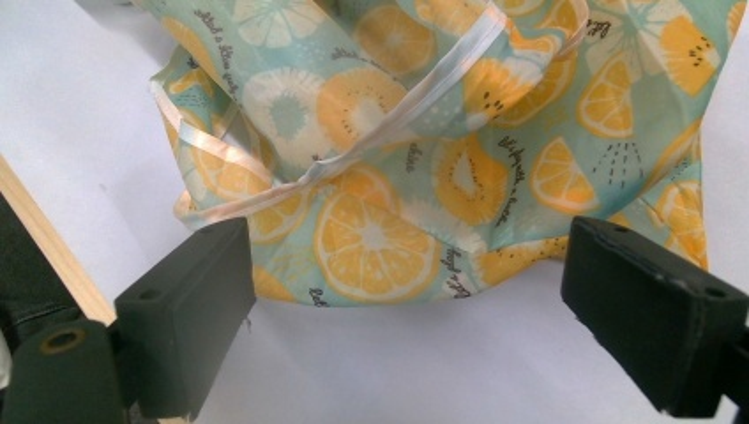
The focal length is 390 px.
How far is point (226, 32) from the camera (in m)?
0.157
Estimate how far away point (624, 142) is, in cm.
14.6
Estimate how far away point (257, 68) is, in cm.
15.5
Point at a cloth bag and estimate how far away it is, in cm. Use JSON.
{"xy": [398, 177], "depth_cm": 15.4}
